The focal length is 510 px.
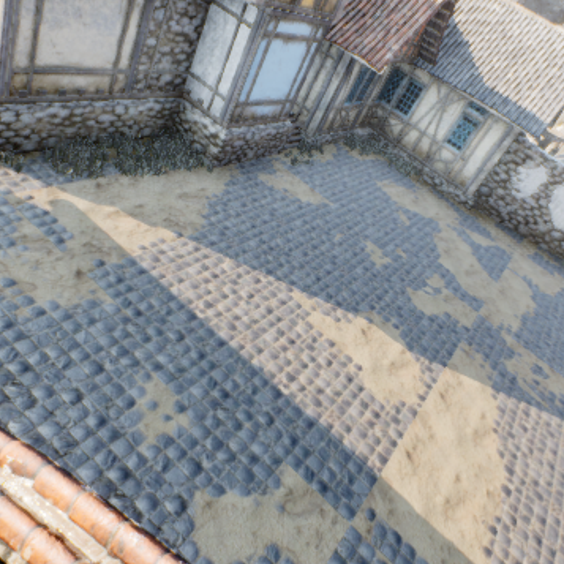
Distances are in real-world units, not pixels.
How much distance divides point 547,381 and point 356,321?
5.33m

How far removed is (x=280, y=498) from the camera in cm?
695

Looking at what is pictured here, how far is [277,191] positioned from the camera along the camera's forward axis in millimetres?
13758

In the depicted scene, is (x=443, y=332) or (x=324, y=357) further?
(x=443, y=332)

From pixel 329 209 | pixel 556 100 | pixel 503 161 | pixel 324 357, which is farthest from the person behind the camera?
pixel 503 161

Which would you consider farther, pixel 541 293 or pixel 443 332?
pixel 541 293

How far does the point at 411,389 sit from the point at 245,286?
151 inches

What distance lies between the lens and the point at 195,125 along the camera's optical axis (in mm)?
13127

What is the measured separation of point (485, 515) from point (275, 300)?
5.24 meters

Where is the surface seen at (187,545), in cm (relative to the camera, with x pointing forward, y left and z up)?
(599, 111, -311)

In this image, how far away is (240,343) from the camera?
8.86 metres

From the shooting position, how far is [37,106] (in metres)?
9.96

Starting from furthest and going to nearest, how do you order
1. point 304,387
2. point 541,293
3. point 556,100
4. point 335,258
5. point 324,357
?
point 556,100 → point 541,293 → point 335,258 → point 324,357 → point 304,387

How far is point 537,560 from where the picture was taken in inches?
315

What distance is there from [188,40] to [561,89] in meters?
13.1

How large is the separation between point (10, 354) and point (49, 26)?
20.1ft

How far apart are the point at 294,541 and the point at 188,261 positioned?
5.43m

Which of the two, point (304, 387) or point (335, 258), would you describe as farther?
point (335, 258)

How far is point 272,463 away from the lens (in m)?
7.31

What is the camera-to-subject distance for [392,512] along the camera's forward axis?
297 inches

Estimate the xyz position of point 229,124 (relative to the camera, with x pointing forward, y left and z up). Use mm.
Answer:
(12919, 1329, 4041)

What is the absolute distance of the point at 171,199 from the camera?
11312 millimetres

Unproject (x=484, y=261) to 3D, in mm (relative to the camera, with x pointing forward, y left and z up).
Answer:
(16200, -6524, 662)
